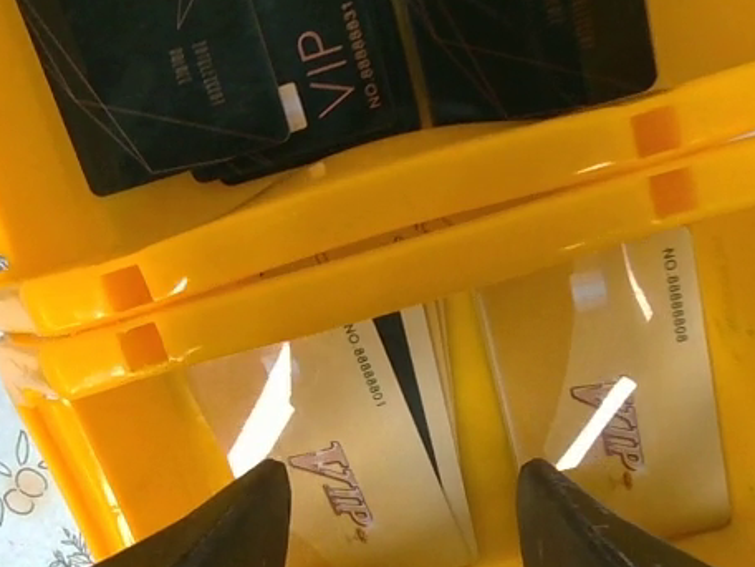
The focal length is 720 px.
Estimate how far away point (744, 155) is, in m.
0.108
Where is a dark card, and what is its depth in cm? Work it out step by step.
Location: (148, 43)
Endpoints: (53, 89), (257, 27)
Size in pixels = sqrt((257 - 53)^2 + (89 - 27)^2) = 213 px
Actual size ≈ 5.3 cm
Depth = focal length * actual size / size in pixels = 720 * 5.3 / 213 = 17.9 cm
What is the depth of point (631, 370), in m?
0.188
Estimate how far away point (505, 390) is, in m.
0.195
